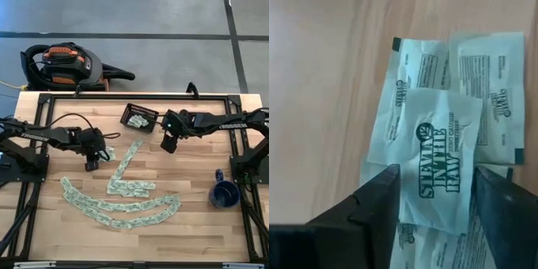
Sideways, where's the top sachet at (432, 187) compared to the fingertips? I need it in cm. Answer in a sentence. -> To be in line with the top sachet at (432, 187), the fingertips should slide 0.4 cm left.
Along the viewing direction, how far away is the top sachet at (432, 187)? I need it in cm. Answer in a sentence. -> By my estimate, the top sachet at (432, 187) is 10.9 cm from the camera.
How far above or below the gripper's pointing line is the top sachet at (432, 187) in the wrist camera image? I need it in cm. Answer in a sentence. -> The up/down move of the end effector in its own frame that lines it up with the top sachet at (432, 187) is 0.3 cm down.
